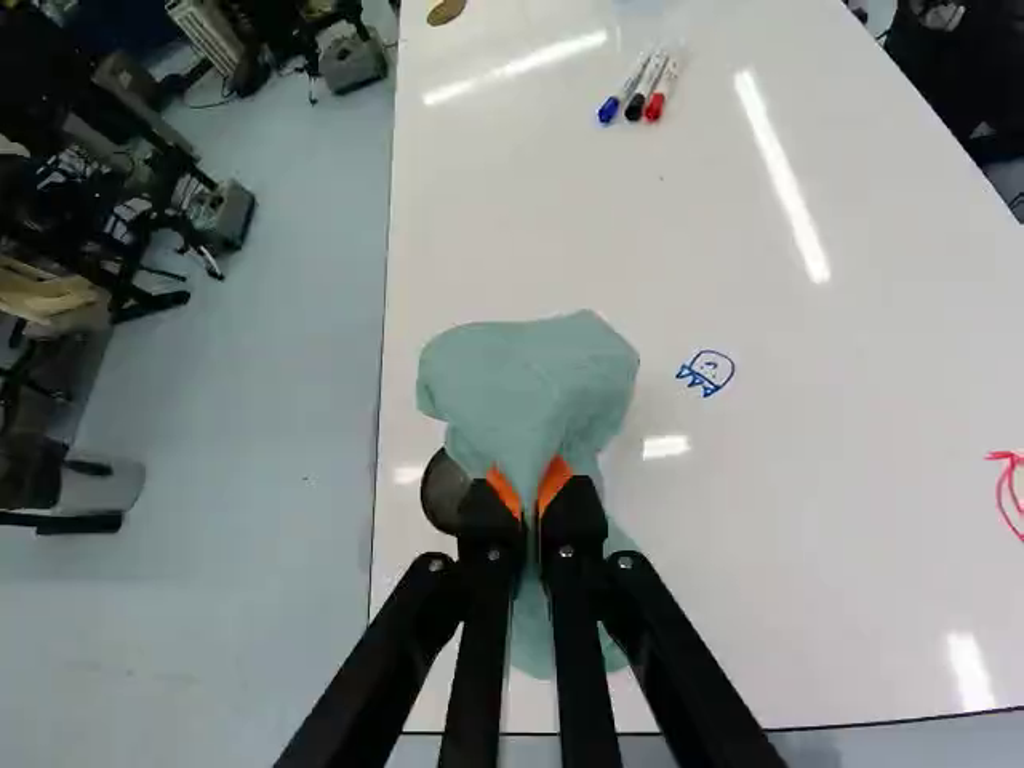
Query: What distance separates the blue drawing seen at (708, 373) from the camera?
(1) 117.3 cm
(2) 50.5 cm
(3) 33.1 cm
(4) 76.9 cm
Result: (3) 33.1 cm
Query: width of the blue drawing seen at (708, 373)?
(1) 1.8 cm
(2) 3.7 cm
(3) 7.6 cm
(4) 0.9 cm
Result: (2) 3.7 cm
